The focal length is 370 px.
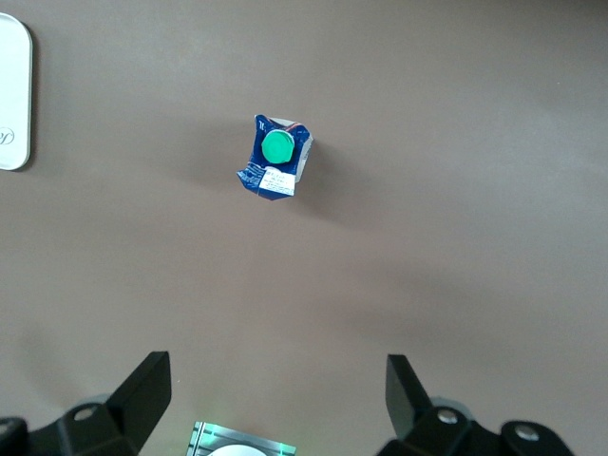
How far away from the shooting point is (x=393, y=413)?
0.133 metres

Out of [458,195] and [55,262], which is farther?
[55,262]

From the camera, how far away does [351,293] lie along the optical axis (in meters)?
0.614

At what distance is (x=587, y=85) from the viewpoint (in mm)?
535

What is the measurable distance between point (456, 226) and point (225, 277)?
38.5 cm

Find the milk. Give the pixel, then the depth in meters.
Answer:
[275, 157], 0.368 meters

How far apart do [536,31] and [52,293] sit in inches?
34.00

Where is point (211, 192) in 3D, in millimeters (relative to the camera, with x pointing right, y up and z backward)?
(-150, 59, -580)

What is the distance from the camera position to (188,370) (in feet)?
2.145

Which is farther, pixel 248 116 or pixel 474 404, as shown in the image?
pixel 474 404

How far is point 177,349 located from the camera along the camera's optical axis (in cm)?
64.4

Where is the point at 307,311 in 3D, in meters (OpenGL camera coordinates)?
(0.002, -0.138, -0.623)

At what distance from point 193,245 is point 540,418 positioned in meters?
0.692

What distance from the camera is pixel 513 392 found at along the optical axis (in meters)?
0.653

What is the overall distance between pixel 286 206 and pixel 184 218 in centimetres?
16.5

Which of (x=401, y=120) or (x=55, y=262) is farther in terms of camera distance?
(x=55, y=262)

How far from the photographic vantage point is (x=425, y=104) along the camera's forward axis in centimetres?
54.5

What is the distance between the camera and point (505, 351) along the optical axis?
2.081 ft
